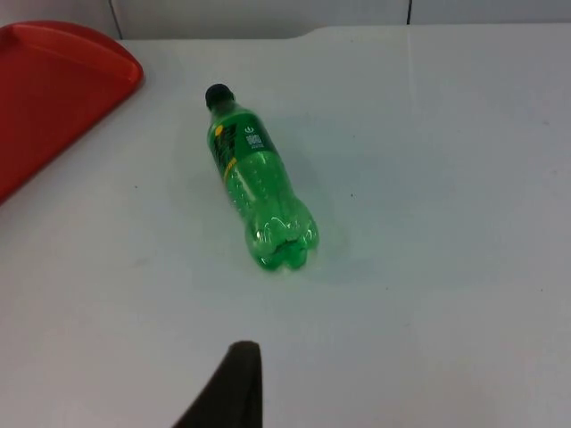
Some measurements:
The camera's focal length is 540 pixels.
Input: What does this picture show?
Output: A green plastic bottle with a black cap lies on its side on a white surface, with part of a red object in the upper left corner and a dark shape at the bottom edge.
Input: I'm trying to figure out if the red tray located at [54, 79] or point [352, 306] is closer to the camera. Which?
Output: point [352, 306]
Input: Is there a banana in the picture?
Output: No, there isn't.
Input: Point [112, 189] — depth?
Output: 21.6 inches
